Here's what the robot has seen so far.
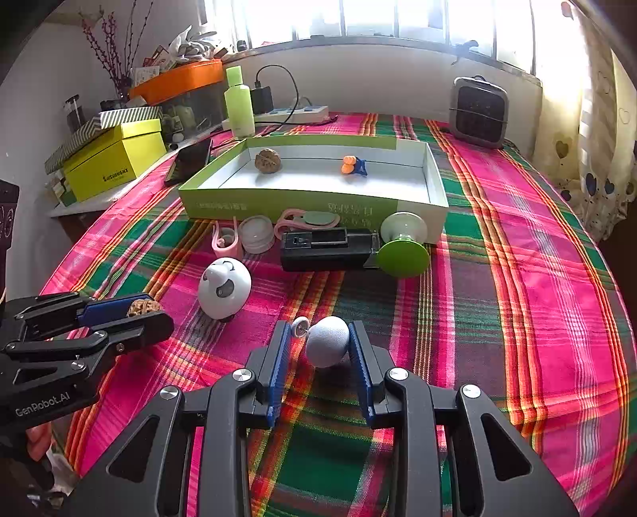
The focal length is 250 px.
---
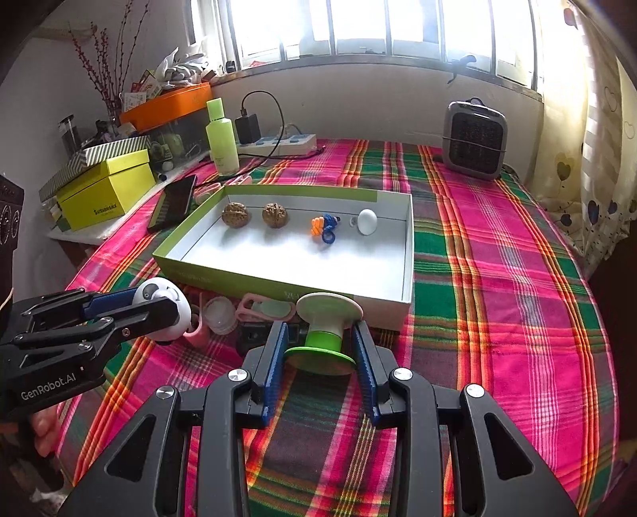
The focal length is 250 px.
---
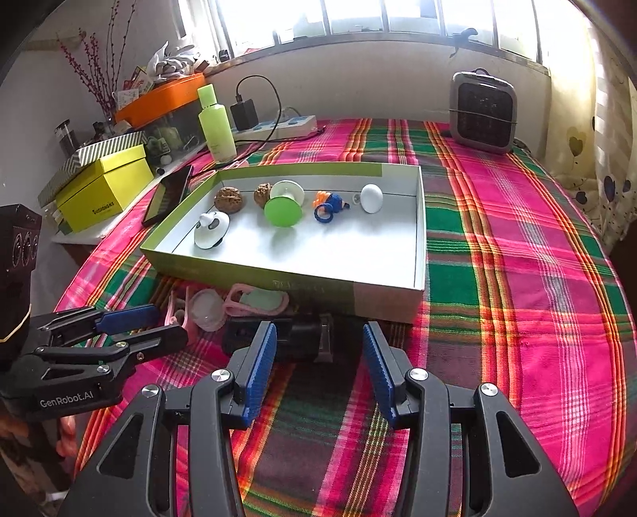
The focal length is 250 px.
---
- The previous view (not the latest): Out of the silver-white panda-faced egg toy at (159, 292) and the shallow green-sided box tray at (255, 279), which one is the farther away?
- The shallow green-sided box tray
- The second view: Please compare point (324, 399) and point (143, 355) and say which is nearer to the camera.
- Point (324, 399)
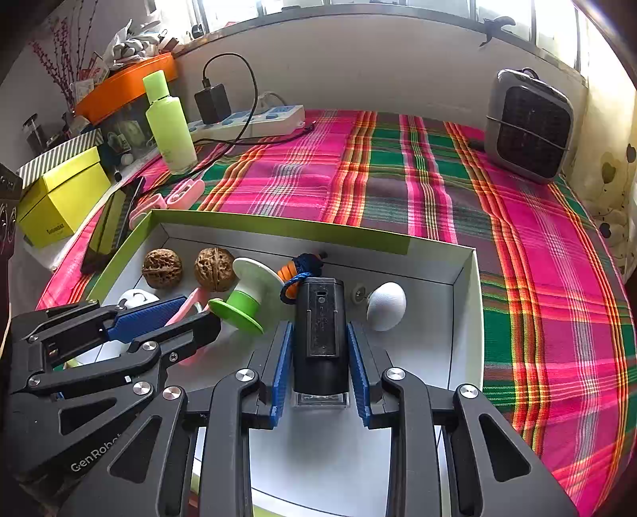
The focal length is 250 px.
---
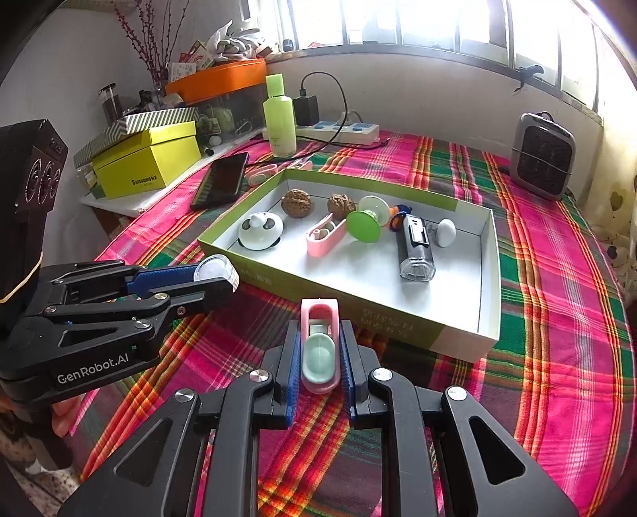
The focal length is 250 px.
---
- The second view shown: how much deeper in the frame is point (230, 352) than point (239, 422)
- Roughly 107 millimeters
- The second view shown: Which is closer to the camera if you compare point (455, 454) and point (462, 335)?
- Point (455, 454)
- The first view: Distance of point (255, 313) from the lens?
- Roughly 148 millimeters
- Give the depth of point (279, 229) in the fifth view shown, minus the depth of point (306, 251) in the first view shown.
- 72 millimeters
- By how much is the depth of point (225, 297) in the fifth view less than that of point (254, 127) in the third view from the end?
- 323 millimeters
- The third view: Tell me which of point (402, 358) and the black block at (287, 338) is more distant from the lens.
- The black block at (287, 338)
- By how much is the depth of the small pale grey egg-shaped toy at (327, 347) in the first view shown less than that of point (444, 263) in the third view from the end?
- 63 millimeters
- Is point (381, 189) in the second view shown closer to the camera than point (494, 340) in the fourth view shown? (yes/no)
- No
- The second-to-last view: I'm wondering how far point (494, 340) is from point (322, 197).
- Roughly 170 millimeters
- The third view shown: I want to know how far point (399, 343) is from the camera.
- Roughly 135 millimeters
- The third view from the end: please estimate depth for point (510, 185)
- Roughly 227 millimeters
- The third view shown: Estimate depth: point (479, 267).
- Roughly 157 millimeters
